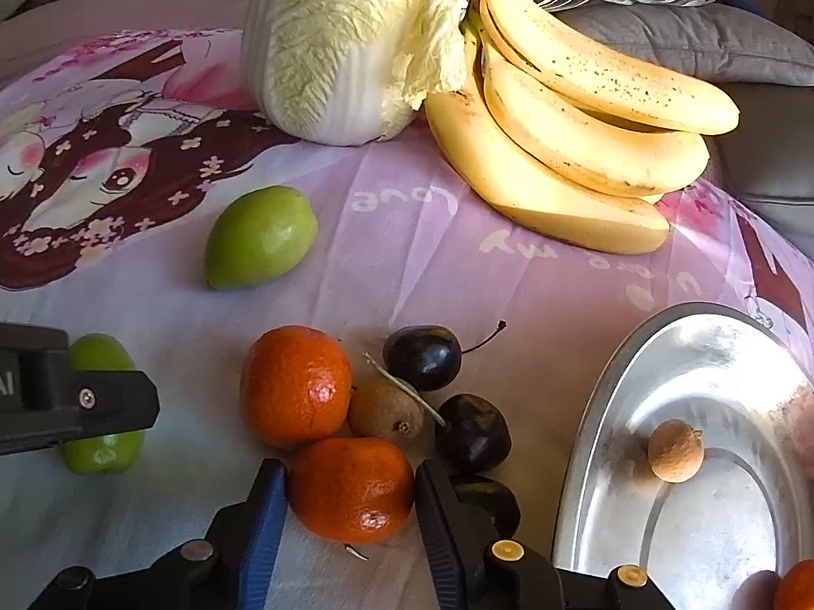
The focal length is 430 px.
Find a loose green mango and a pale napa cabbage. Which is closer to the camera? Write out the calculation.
Loose green mango: at (260, 236), depth ≈ 16.0 cm
Pale napa cabbage: at (359, 1), depth ≈ 13.3 cm
Depths: 13.3 < 16.0
Answer: pale napa cabbage
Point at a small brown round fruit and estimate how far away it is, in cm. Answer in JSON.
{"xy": [675, 449], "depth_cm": 12.6}
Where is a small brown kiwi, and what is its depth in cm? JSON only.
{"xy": [384, 413], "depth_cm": 13.4}
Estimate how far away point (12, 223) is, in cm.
20.2
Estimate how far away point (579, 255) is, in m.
0.20
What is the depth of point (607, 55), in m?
0.14
